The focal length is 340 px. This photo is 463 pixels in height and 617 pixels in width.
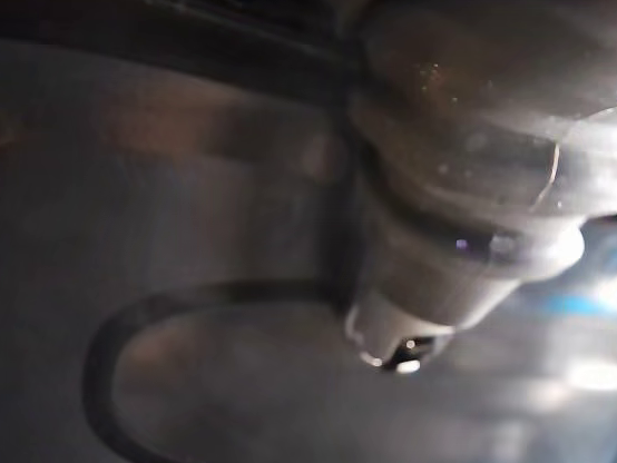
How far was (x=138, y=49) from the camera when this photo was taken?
84 millimetres

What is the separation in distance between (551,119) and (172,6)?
8.4 centimetres

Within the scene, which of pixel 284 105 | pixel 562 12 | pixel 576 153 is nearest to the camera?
pixel 562 12

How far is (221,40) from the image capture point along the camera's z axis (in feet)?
0.265

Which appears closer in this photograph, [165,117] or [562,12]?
[562,12]

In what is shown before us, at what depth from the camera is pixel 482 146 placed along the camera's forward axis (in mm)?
91

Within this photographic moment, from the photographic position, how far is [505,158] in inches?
3.63

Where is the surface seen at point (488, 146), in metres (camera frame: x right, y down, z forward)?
(0.049, -0.023, 0.091)

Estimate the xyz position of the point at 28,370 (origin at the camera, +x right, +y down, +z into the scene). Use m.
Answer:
(-0.096, 0.048, 0.117)

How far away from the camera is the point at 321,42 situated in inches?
3.13

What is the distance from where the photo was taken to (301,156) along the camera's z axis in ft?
0.313

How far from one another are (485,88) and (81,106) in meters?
0.094

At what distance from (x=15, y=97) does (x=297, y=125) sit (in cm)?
6.5

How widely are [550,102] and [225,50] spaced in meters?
0.071

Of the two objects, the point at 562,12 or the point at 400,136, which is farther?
the point at 400,136

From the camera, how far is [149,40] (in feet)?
0.272

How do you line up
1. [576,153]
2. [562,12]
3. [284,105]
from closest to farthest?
[562,12] → [576,153] → [284,105]

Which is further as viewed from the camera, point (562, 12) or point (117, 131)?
point (117, 131)

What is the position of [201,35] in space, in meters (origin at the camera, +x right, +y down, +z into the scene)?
(-0.024, -0.044, 0.080)

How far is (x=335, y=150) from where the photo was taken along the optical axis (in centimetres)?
8.9

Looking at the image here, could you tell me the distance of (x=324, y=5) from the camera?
0.243 ft

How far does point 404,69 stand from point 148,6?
5.9 cm
